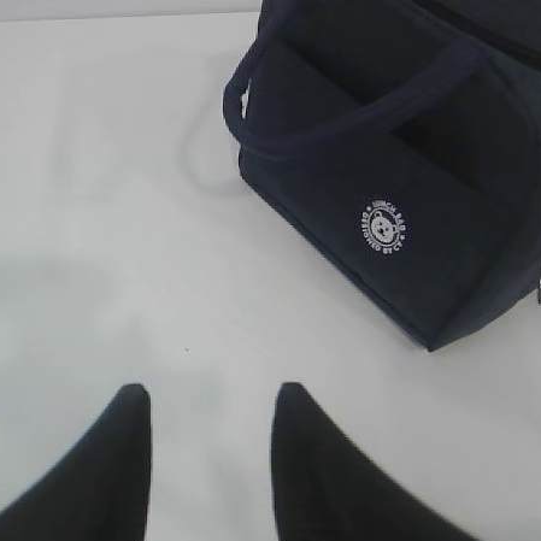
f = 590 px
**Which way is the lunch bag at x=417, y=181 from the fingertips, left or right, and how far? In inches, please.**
Something like 4.6 inches right.

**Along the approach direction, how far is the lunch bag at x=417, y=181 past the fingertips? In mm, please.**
Something like 229 millimetres.

